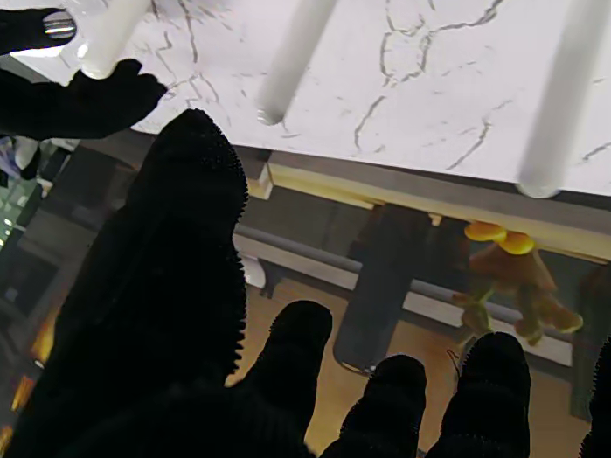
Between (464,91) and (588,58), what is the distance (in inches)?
8.16

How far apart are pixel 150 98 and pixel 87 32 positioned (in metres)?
0.215

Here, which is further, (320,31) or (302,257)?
(302,257)

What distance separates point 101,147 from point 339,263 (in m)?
0.814

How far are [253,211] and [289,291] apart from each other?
0.180 m

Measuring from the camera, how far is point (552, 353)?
0.550 metres

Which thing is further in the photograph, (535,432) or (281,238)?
(281,238)

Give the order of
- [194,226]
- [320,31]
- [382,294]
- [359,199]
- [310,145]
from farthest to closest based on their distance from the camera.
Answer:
1. [359,199]
2. [382,294]
3. [310,145]
4. [320,31]
5. [194,226]

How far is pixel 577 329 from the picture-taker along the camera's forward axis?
538 millimetres

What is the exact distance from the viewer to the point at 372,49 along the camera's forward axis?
0.302 metres

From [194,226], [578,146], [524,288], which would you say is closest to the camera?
[194,226]

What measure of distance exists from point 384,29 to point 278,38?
0.317 feet

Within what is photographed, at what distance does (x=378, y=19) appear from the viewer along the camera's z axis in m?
0.269

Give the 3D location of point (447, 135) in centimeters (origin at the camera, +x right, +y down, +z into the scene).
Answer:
(11.3, -7.4, 36.6)

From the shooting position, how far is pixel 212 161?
88 mm

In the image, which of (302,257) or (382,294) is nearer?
(382,294)

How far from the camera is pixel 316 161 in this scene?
766mm

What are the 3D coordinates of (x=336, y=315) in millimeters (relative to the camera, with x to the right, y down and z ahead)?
(49, 133, 738)

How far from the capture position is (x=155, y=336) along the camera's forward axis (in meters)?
0.068

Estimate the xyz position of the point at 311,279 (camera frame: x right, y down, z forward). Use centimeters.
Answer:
(1.2, 8.1, 78.3)

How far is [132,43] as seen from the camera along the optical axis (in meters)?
0.479

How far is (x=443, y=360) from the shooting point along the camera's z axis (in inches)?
24.68

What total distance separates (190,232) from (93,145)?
1.354 meters
